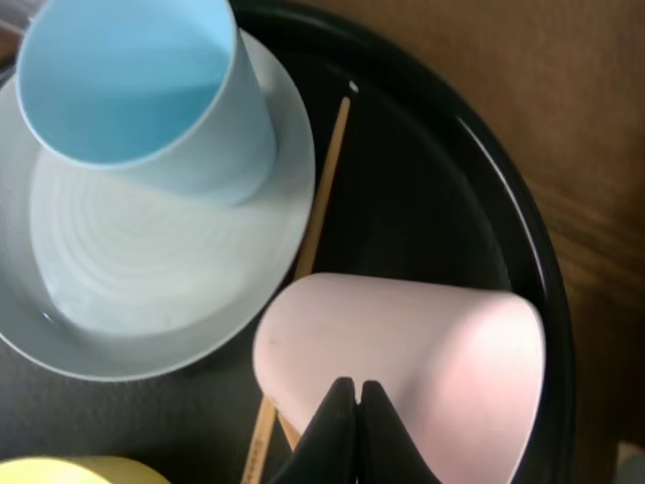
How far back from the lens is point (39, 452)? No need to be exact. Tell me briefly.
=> The photo places point (39, 452) at a depth of 0.22 m.
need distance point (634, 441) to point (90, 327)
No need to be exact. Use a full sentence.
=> Measured point to point, point (634, 441) and point (90, 327) are 0.26 m apart.
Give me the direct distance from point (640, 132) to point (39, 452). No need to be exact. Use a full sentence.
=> Measured in 3D, the distance from point (640, 132) to point (39, 452) is 0.33 m.
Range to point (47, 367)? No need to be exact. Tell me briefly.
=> The range from the camera to point (47, 367) is 0.21 m.
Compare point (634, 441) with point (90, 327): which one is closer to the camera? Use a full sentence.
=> In the depth comparison of point (634, 441) and point (90, 327), the closer one is point (634, 441).
